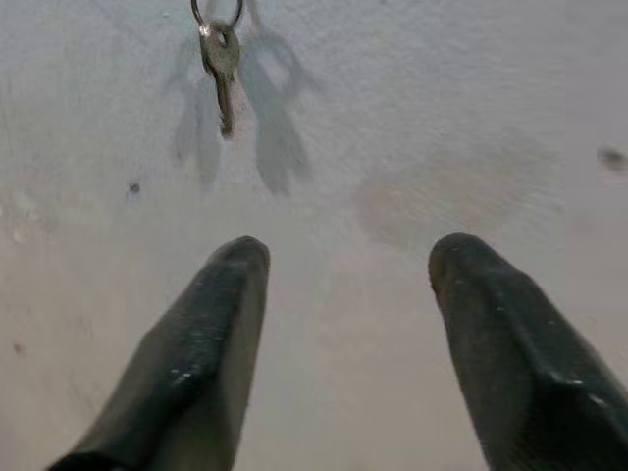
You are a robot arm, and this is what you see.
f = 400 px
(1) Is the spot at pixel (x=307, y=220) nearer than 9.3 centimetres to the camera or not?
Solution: no
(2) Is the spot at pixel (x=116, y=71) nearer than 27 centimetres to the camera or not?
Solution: yes
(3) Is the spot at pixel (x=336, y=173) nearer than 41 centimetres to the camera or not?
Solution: yes
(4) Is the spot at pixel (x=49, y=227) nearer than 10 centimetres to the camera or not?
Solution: no
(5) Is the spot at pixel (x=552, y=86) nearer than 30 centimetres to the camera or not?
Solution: yes
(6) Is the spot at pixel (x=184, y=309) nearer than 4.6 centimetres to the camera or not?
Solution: no
